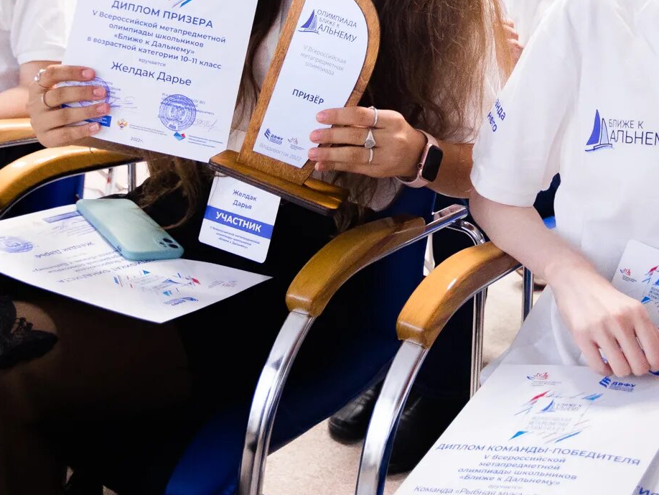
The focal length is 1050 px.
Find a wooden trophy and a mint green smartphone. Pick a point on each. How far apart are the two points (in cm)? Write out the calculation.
Wooden trophy: pixel (277, 167), depth ≈ 105.7 cm
Mint green smartphone: pixel (128, 228), depth ≈ 115.9 cm
Difference in the image plane ≈ 19.8 cm
Depth difference = 115.9 - 105.7 = 10.2 cm
Total distance = sqrt(difference in the image plane^2 + depth difference^2) = sqrt(19.8^2 + 10.2^2) = 22.3 cm
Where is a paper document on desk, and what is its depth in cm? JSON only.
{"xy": [517, 488], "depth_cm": 75.5}
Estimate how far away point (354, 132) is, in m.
1.049
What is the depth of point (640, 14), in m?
1.019
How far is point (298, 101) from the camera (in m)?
1.055
